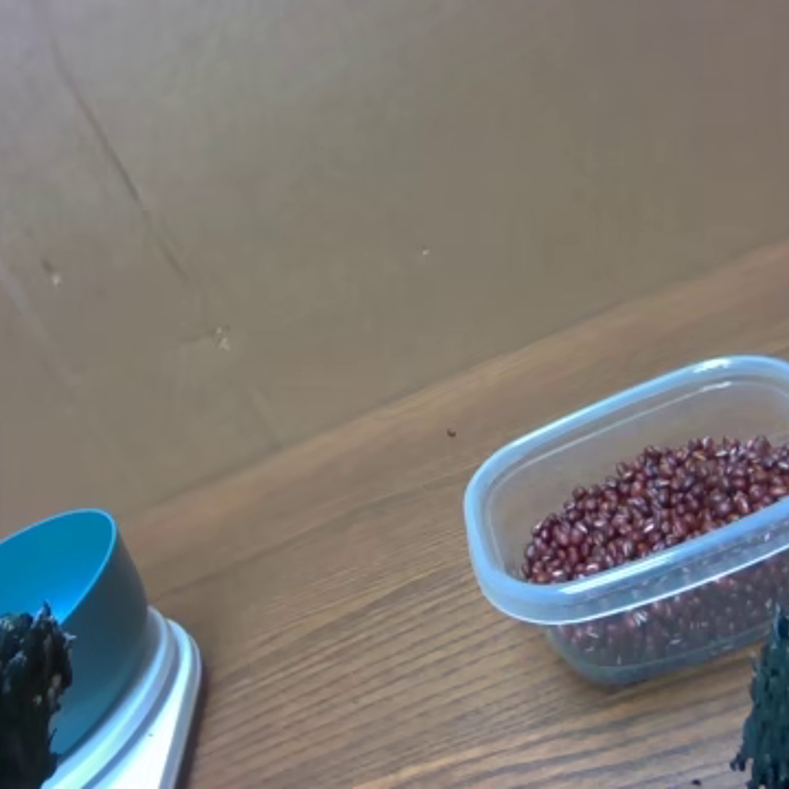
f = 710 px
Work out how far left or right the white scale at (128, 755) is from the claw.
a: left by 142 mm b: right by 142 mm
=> a
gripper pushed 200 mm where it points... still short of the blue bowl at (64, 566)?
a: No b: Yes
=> b
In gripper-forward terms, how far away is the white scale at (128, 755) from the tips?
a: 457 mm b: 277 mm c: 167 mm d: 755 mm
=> c
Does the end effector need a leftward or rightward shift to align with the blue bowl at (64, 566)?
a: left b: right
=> a
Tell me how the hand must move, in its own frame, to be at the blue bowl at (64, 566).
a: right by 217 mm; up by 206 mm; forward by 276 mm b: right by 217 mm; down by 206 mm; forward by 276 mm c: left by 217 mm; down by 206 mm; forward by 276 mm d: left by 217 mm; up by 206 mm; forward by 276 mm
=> c
